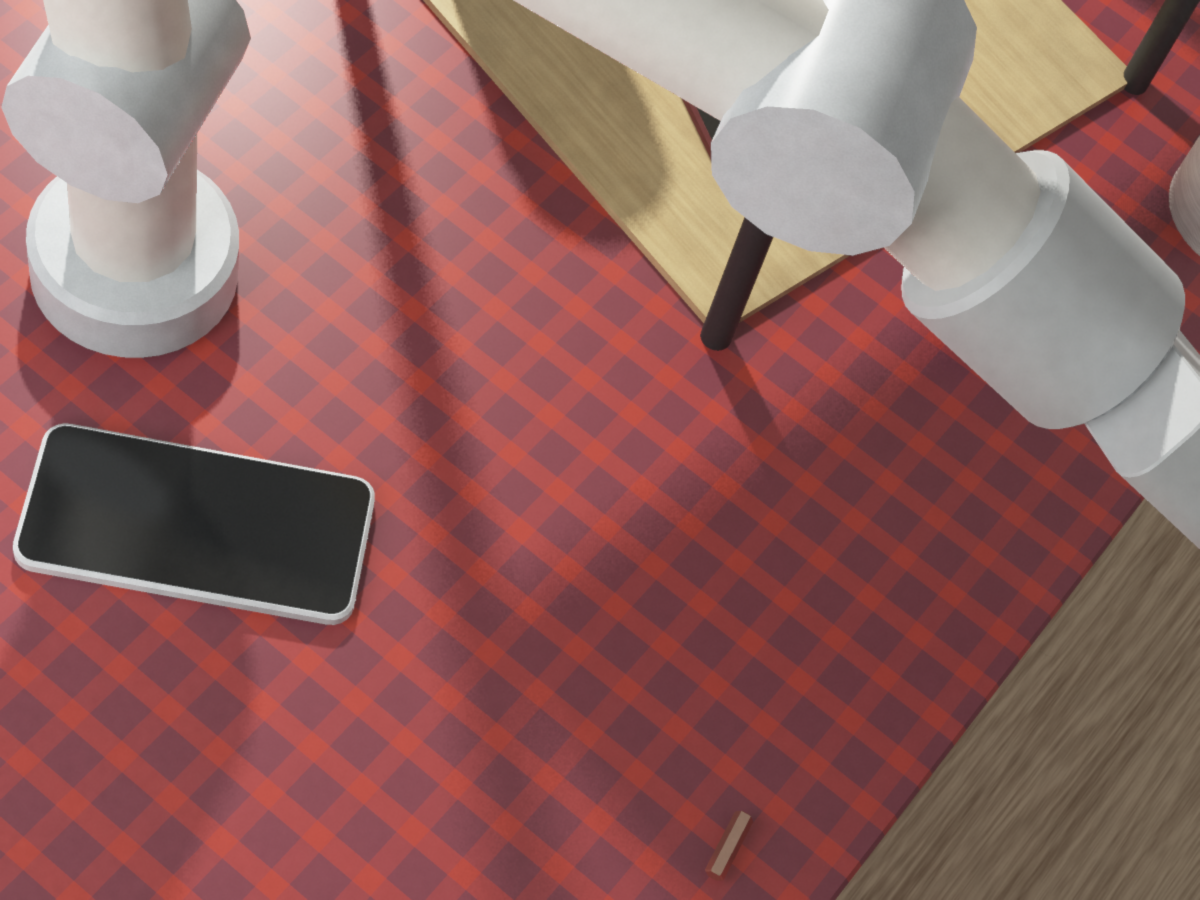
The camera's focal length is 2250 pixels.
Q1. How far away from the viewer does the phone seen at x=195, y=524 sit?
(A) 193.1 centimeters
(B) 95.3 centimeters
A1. (B)

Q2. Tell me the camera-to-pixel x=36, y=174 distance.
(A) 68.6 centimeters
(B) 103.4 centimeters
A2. (B)

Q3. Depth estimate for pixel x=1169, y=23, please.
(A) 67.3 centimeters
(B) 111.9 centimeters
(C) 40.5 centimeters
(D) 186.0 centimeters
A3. (B)

